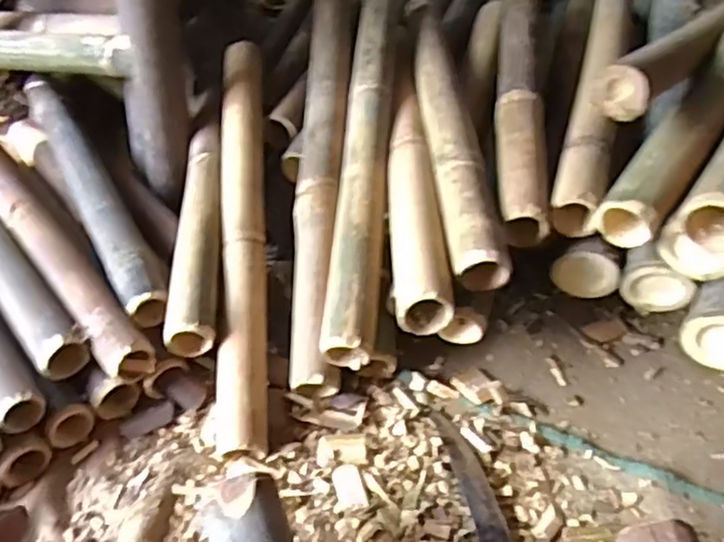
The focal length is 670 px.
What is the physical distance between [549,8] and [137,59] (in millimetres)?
758

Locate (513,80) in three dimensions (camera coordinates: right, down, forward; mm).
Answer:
(202, -255, 905)

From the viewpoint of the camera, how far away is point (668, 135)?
2.469 feet

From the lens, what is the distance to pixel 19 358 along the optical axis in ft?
2.45

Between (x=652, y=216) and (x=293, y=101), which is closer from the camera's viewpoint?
(x=652, y=216)

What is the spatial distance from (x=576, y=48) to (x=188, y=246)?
68.2 centimetres

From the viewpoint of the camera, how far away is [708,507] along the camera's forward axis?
0.68m

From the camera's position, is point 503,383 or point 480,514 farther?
point 503,383

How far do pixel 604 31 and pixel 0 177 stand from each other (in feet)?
3.06

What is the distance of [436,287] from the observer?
67.0 centimetres

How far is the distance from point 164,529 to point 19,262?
15.88 inches

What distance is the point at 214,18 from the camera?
1.21m

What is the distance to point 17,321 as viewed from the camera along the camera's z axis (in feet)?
2.45

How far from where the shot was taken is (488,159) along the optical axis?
83.4 cm

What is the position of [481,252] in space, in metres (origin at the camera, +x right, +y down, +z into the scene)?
(0.121, -0.019, 0.687)

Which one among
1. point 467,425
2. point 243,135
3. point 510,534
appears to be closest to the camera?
point 510,534

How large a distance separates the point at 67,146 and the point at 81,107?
0.21 metres

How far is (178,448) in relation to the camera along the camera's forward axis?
0.74 m

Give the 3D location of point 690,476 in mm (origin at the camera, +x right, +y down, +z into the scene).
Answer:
(334, 211, 707)

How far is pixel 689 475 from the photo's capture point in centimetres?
70.8

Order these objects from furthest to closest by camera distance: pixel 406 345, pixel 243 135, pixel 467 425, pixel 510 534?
pixel 243 135, pixel 406 345, pixel 467 425, pixel 510 534

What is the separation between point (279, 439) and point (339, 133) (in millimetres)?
415

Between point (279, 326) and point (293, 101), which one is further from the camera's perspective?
point (293, 101)
